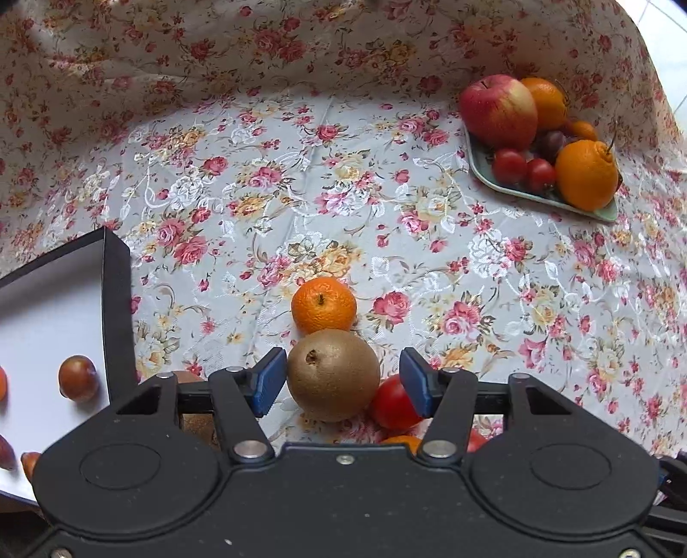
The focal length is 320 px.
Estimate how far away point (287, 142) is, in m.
0.280
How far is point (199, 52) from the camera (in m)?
0.264
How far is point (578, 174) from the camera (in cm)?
22.5
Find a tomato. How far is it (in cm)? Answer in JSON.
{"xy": [393, 402], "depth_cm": 17.4}
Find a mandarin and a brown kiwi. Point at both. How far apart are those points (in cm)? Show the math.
Mandarin: at (323, 304), depth ≈ 19.1 cm
Brown kiwi: at (332, 374), depth ≈ 15.1 cm
Gap across the image ≈ 3.2 cm
Depth gap = 19.1 − 15.1 = 4.0 cm
Straight-line distance = √(gap across the image² + depth gap²) = √(3.2² + 4.0²) = 5.1 cm
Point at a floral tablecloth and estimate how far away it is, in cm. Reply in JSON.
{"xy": [343, 206], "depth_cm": 25.3}
